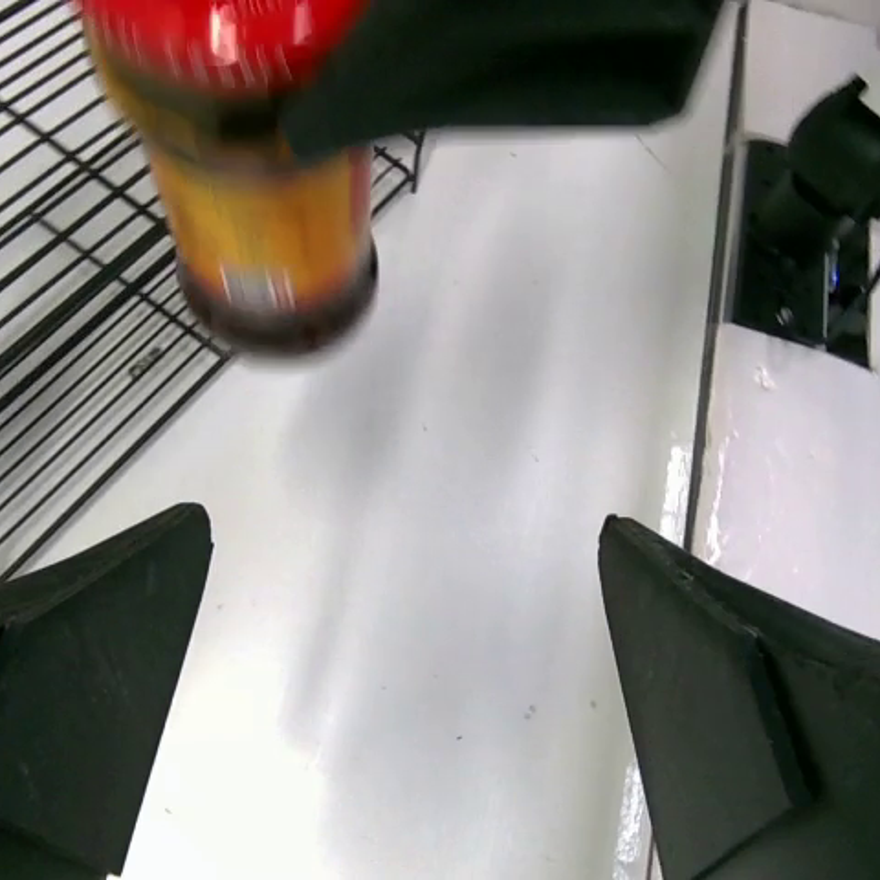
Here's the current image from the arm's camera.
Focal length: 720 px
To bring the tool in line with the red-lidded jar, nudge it left.
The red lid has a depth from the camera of 12.8 cm.
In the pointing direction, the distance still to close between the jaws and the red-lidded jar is 6.8 cm.
